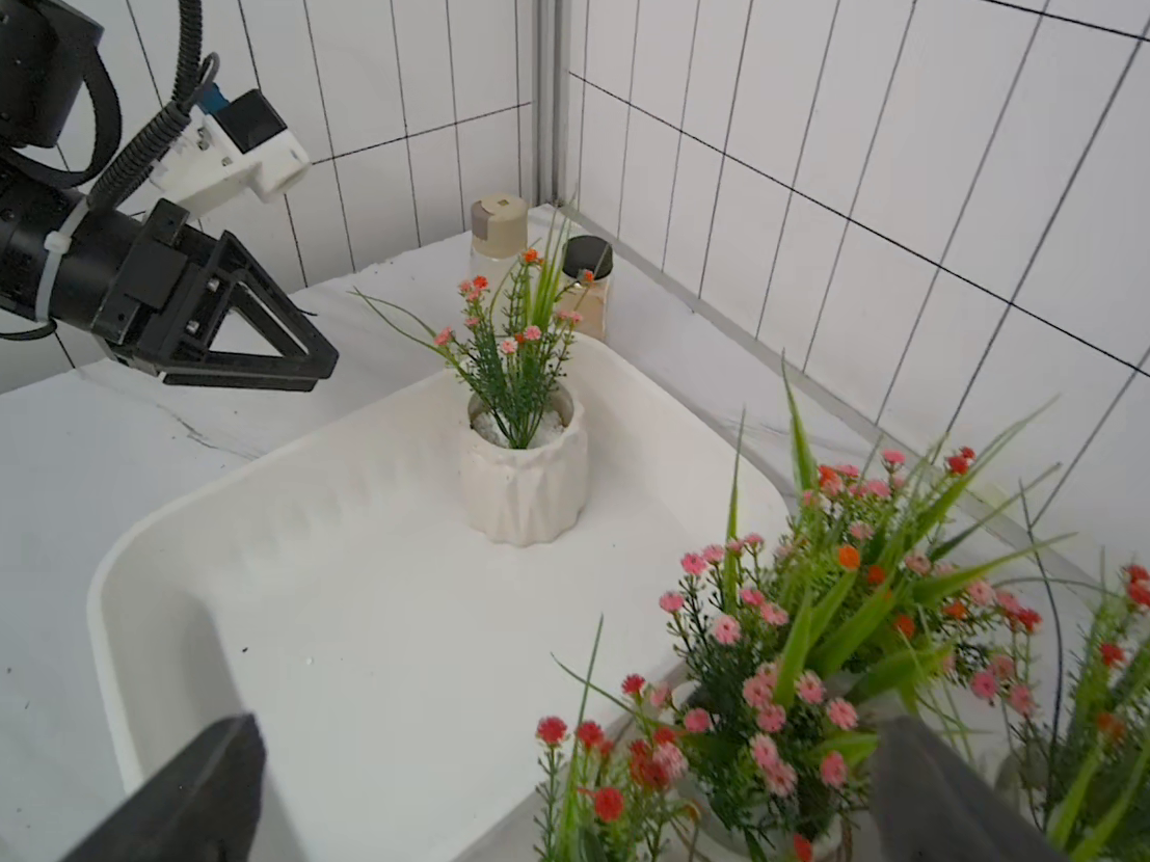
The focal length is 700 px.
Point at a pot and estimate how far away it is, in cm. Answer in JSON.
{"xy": [522, 484], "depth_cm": 44.4}
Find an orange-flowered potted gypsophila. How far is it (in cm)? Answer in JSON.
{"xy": [507, 346], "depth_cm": 43.1}
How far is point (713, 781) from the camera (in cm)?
26.6
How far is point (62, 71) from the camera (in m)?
0.307
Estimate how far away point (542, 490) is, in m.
0.449
